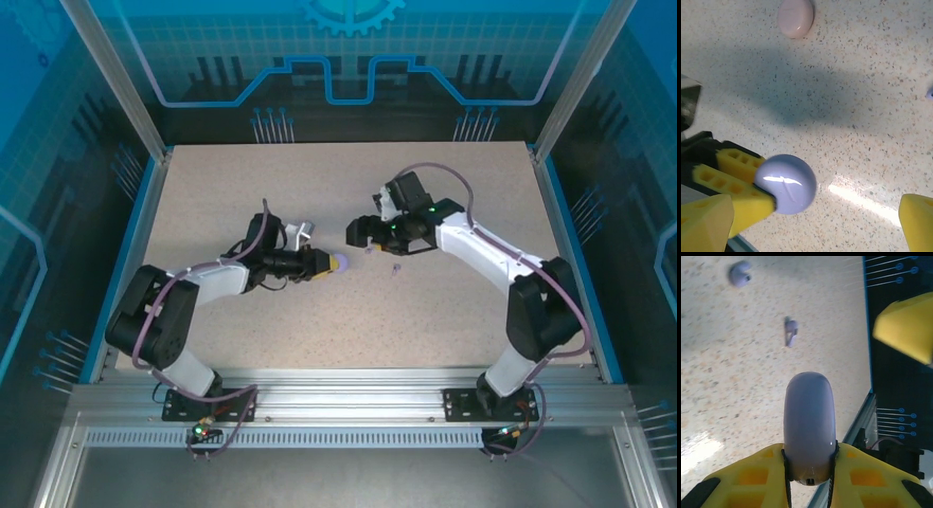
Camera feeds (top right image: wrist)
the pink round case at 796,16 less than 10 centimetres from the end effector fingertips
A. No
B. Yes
A
